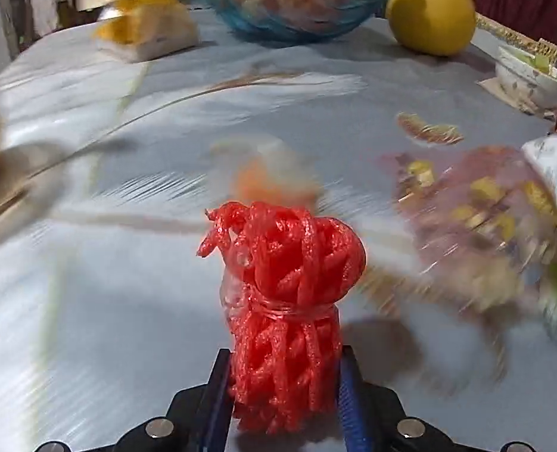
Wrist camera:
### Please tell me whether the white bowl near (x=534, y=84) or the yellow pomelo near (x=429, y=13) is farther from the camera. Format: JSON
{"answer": "yellow pomelo"}

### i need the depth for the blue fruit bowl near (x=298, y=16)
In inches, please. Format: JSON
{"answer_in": 14.2}

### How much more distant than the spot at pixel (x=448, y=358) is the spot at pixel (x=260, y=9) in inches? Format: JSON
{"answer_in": 8.6}

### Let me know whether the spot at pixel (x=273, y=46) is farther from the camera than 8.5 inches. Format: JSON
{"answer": true}

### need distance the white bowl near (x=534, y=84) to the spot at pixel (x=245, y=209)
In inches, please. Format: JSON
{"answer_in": 16.4}

